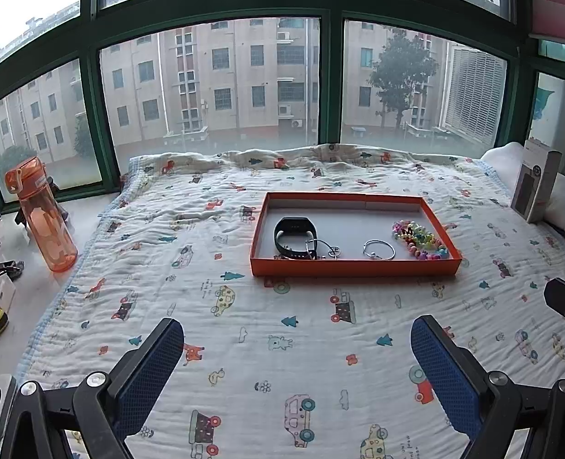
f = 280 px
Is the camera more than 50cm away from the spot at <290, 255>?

nope

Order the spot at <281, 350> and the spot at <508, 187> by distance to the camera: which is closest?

It looks like the spot at <281, 350> is nearer.

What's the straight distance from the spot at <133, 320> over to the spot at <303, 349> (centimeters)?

They're about 21.7cm apart.

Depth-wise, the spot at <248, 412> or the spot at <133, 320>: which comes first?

The spot at <248, 412> is the nearer one.

